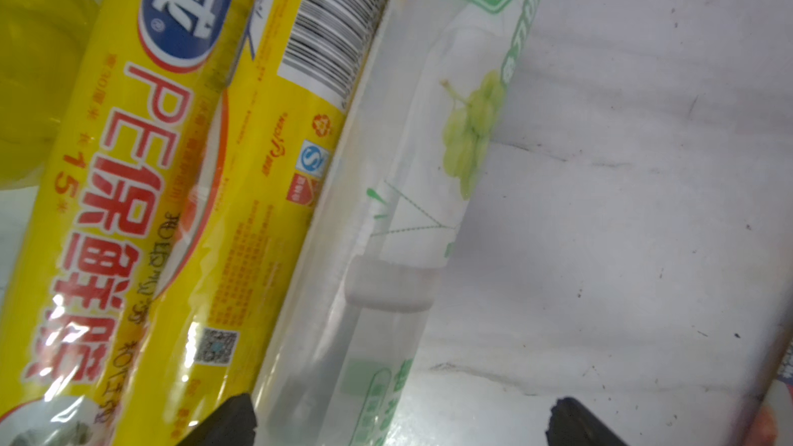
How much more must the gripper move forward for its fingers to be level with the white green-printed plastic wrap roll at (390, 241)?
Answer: 2.1cm
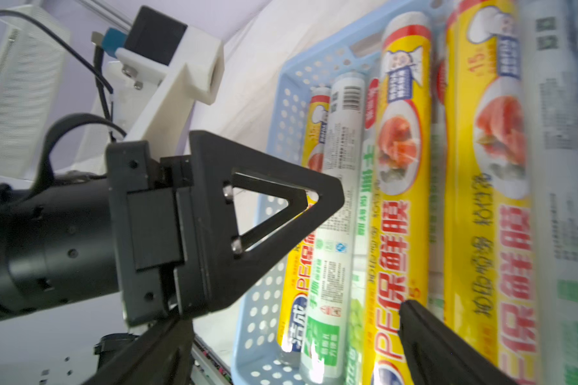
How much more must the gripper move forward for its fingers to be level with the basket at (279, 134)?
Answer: 21.1cm
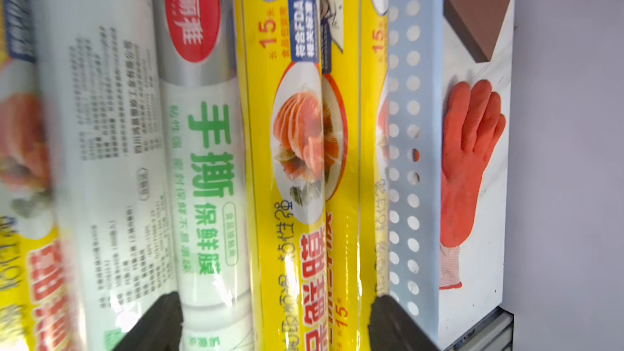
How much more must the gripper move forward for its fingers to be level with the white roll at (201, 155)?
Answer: 6.8cm
